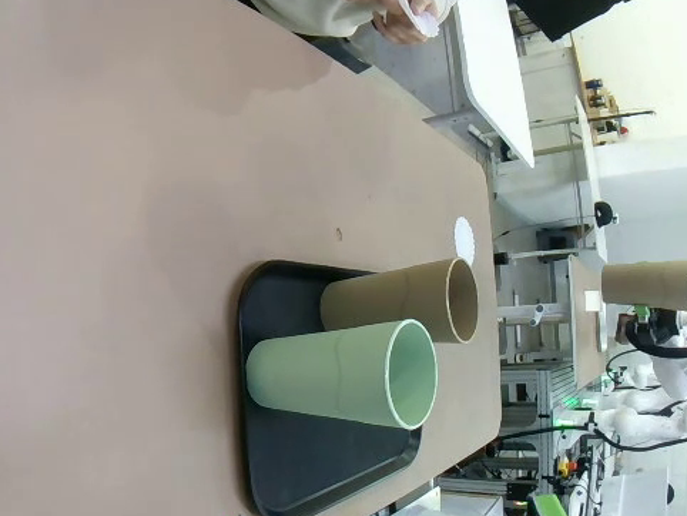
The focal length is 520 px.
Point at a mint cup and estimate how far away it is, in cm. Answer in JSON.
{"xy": [371, 374], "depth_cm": 37.7}
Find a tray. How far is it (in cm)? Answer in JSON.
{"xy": [308, 461], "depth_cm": 53.4}
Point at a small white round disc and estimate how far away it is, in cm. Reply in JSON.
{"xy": [463, 233], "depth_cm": 95.6}
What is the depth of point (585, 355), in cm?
240.4
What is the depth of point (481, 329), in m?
1.009
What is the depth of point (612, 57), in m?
3.979
